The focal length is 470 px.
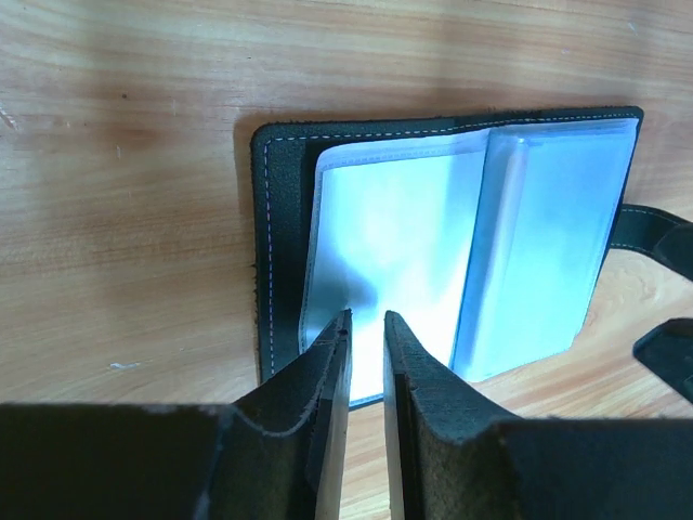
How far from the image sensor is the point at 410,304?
0.157 metres

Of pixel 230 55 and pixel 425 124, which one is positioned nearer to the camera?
pixel 230 55

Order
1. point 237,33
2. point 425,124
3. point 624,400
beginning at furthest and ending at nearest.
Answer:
point 624,400, point 425,124, point 237,33

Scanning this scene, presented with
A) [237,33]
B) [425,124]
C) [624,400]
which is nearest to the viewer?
[237,33]

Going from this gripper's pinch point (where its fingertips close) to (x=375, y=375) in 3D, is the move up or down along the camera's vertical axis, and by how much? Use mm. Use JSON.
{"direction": "down", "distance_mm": 22}

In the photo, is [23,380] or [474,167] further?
[474,167]

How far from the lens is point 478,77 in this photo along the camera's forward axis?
14.2cm

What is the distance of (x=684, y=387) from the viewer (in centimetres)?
11.0

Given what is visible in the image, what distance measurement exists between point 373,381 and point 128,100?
0.116 metres

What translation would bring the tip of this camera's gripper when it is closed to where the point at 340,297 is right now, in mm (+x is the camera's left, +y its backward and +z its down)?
(8, 6, -8)

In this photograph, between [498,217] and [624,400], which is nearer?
[498,217]

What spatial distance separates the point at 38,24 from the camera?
3.62 inches

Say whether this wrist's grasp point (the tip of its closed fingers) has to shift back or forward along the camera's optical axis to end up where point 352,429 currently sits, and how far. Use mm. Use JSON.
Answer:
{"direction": "forward", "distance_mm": 32}

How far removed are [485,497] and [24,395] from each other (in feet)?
0.406

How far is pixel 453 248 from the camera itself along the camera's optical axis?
154 mm

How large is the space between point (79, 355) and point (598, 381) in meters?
0.261

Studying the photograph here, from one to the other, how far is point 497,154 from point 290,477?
0.122 metres

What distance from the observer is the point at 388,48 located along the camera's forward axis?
12.5cm

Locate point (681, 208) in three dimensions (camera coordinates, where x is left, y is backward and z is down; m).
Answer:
(-0.171, -0.228, -0.026)

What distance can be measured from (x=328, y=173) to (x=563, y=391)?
19.9 centimetres

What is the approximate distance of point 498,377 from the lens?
0.700 ft

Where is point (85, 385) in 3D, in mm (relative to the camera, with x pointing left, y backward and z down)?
(68, -125, 33)

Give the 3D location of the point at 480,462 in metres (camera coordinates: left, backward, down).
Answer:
(-0.011, -0.038, 0.017)

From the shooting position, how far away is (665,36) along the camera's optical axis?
17.2 centimetres

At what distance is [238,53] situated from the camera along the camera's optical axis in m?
0.110

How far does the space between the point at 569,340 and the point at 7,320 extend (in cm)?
19.7

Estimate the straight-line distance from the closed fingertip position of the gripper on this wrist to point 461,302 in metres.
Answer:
0.040
